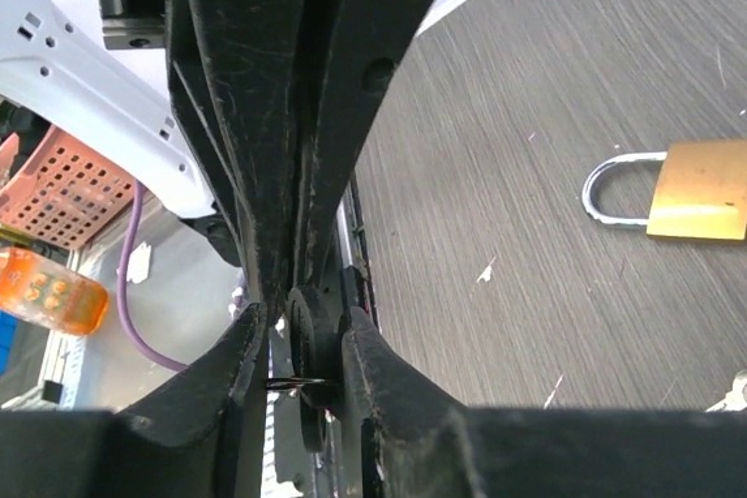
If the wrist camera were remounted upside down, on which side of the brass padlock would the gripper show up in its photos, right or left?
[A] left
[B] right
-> B
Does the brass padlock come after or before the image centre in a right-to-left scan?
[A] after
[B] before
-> B
